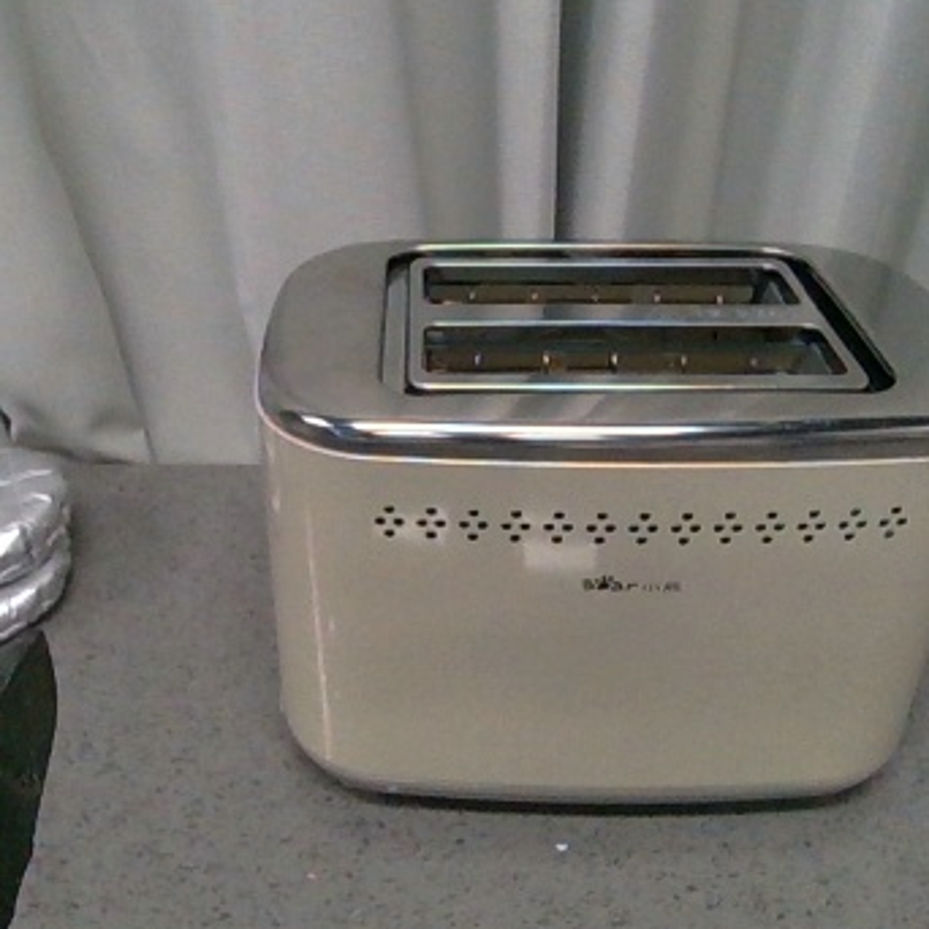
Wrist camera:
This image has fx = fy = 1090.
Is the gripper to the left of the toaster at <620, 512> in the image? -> Yes.
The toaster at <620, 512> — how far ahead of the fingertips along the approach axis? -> 20.1cm.
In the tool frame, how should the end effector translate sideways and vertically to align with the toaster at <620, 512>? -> Right by 6.3cm / down by 12.4cm.
